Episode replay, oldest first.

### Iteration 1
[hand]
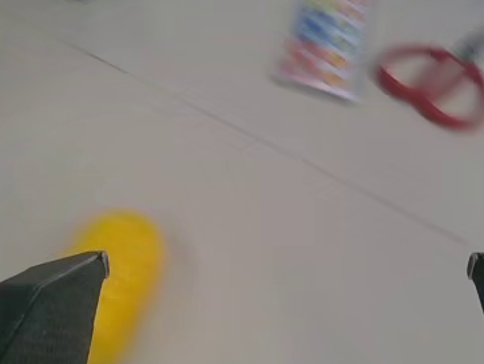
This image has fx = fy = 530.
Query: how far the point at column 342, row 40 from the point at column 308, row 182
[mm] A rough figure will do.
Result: 155 millimetres.
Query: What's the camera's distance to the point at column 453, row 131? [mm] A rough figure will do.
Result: 391 millimetres.
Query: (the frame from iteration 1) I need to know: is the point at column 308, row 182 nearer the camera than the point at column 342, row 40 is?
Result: Yes.

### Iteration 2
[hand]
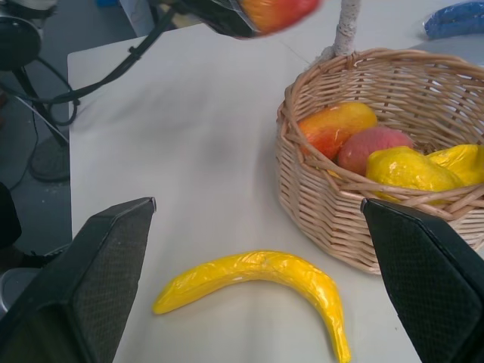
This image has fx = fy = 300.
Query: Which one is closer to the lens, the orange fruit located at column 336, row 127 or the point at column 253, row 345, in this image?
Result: The point at column 253, row 345.
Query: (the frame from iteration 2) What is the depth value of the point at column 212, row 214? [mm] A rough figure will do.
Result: 314 millimetres.

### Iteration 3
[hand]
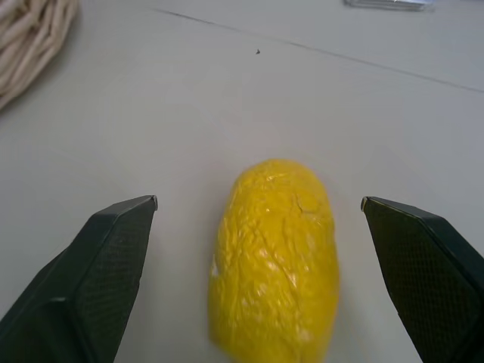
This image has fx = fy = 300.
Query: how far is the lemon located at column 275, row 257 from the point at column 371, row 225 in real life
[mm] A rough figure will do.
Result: 32 millimetres.

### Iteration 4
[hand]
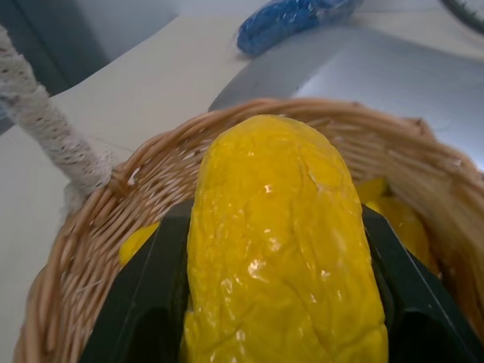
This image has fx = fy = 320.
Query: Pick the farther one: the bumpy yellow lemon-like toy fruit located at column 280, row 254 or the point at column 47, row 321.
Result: The point at column 47, row 321.
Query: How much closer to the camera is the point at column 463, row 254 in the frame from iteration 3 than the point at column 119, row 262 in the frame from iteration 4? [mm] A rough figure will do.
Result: 122 millimetres.
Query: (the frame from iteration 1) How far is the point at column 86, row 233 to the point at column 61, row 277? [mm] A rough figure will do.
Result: 166 millimetres.
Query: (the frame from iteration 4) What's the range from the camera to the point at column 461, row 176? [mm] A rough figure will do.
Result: 137 millimetres.
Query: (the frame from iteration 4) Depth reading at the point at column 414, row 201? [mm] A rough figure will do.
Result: 176 millimetres.
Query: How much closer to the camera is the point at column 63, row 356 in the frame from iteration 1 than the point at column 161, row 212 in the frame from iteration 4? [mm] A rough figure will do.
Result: 136 millimetres.
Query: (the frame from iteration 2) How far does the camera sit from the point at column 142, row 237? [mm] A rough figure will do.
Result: 90 millimetres.
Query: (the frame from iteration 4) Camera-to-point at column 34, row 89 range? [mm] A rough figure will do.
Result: 135 millimetres.
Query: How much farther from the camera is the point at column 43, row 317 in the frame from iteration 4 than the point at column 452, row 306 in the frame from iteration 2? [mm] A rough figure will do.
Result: 72 millimetres.
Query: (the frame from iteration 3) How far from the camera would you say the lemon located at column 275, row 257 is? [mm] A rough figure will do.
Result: 88 millimetres.
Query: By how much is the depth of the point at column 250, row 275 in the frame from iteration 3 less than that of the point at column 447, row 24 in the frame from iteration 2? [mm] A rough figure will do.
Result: 408 millimetres.
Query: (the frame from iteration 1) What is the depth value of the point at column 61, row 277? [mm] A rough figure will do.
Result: 81 millimetres.
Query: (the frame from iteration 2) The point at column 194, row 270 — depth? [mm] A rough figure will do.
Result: 238 millimetres.
